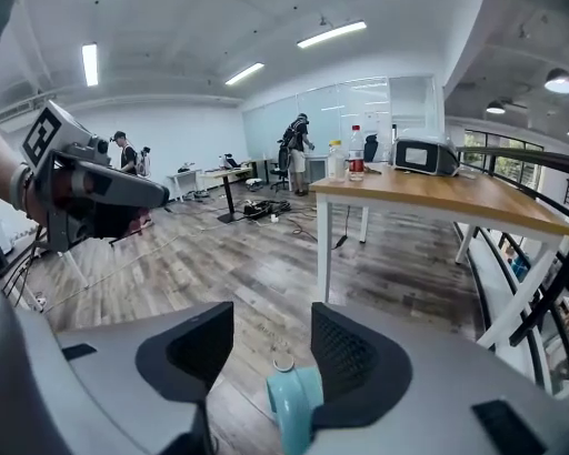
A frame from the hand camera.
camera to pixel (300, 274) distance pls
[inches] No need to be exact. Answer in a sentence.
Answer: The camera is separated from pixel (300, 274) by 52 inches.
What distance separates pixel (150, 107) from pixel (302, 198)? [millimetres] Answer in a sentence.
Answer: The 3D distance between pixel (150, 107) and pixel (302, 198) comes to 4542 millimetres.
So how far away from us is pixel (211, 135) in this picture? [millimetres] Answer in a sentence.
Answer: Pixel (211, 135) sits 4474 millimetres from the camera.
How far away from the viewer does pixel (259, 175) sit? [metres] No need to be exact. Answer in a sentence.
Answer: From the lens, pixel (259, 175) is about 5.30 metres away.
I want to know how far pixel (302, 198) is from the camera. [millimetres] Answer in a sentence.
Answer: The camera sees pixel (302, 198) at a depth of 3239 millimetres.
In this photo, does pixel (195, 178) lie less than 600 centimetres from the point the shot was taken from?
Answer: Yes.
